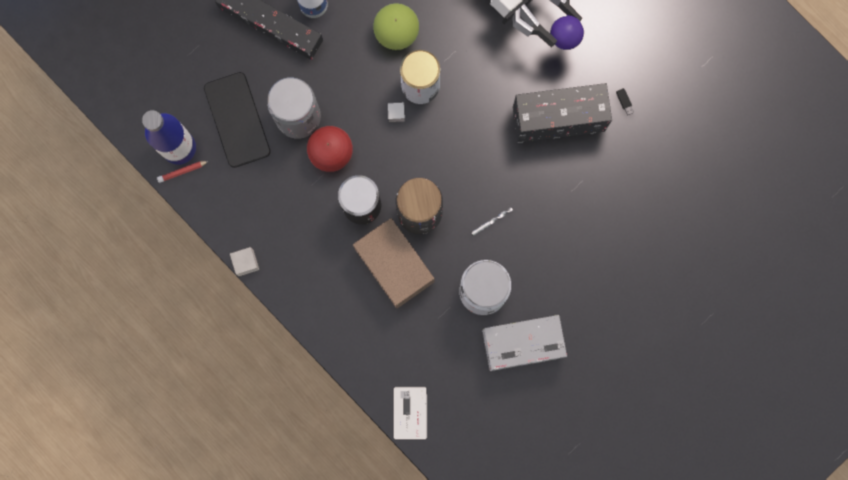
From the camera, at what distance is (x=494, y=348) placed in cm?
228.7

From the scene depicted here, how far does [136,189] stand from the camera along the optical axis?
304.9 cm

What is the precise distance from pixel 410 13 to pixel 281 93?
0.272 m

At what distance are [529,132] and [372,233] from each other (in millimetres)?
309

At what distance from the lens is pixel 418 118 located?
7.897 feet

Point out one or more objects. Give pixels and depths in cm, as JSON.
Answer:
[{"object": "jar", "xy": [419, 205], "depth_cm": 224.0}, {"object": "card", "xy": [410, 413], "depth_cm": 234.6}]

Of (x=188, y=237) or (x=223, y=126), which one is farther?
(x=188, y=237)

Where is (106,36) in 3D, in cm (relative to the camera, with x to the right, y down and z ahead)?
(-55.1, -35.3, 242.7)

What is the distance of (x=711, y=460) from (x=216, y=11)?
1.140 m

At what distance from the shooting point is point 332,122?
7.897 ft

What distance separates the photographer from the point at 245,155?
7.850 feet

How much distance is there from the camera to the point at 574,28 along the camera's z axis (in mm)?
2292

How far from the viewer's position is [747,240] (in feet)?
7.804

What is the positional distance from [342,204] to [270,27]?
351 millimetres

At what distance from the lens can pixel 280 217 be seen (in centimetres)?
238.8

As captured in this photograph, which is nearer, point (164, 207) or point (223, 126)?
point (223, 126)

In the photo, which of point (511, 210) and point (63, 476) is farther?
point (63, 476)

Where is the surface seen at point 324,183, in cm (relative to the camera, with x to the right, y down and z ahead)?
(-17.0, -9.7, 239.5)
